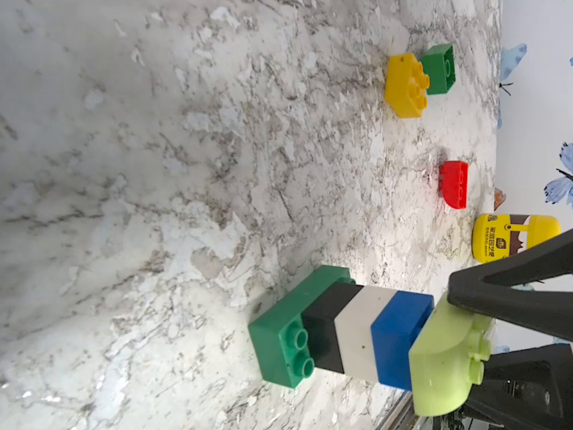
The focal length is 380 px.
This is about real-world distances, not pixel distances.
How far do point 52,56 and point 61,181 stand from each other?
0.032 meters

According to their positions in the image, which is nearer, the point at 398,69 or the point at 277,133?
the point at 277,133

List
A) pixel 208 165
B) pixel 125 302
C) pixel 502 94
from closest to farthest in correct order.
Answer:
pixel 125 302
pixel 208 165
pixel 502 94

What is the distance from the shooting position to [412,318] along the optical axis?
157 millimetres

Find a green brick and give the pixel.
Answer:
(437, 67)

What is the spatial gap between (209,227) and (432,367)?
0.341 ft

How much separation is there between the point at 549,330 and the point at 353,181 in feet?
0.540

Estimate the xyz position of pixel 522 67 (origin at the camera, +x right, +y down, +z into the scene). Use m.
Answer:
(0.426, -0.254, 0.639)

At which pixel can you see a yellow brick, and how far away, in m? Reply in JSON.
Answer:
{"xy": [406, 86], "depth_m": 0.275}

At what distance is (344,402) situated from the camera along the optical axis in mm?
257

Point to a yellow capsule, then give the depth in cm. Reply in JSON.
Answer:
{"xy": [514, 235], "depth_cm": 47.8}

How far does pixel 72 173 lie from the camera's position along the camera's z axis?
0.444 ft

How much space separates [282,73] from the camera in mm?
202

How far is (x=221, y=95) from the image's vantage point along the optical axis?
0.575 feet

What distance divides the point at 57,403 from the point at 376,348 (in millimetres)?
108

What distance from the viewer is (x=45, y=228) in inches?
5.14

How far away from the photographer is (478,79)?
503 mm

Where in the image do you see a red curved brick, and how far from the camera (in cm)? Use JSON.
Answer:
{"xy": [453, 185], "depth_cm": 37.6}

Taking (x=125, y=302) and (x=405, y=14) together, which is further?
(x=405, y=14)

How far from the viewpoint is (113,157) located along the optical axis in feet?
0.473

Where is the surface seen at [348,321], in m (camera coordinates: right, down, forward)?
(0.029, 0.045, 0.170)
